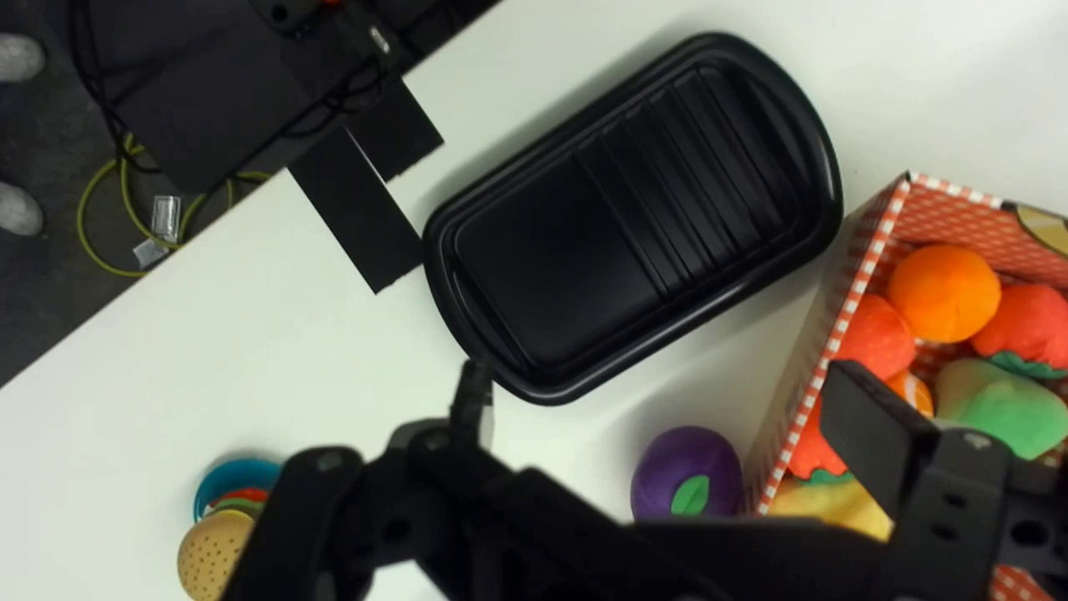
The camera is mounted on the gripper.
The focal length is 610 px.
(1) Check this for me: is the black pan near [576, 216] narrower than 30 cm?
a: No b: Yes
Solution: b
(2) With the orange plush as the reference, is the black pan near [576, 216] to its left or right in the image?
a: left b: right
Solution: a
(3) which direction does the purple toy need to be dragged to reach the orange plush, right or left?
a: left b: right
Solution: b
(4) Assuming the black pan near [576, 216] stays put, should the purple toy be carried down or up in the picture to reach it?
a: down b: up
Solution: b
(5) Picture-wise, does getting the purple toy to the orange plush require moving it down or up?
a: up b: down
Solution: a
